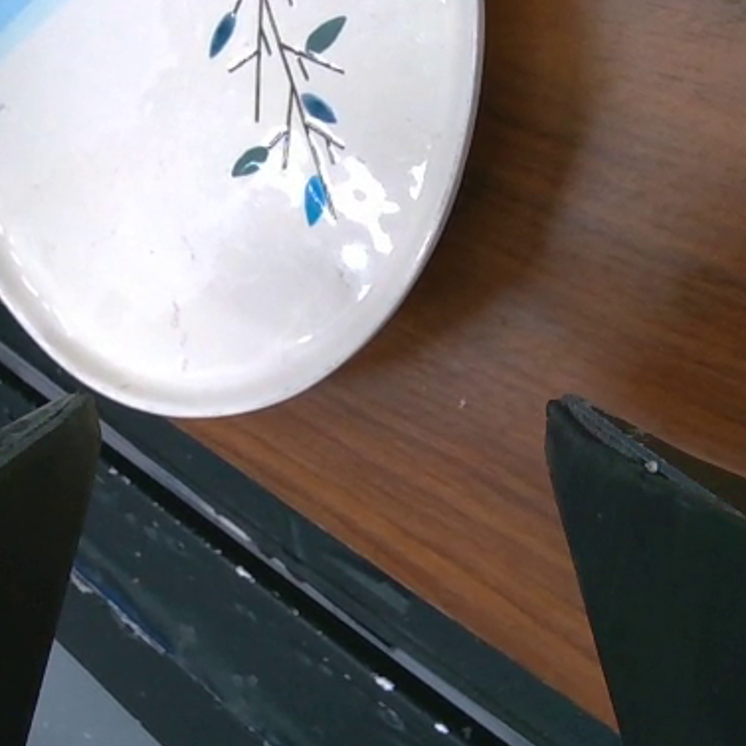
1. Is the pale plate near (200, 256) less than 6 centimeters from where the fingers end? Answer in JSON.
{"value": false}
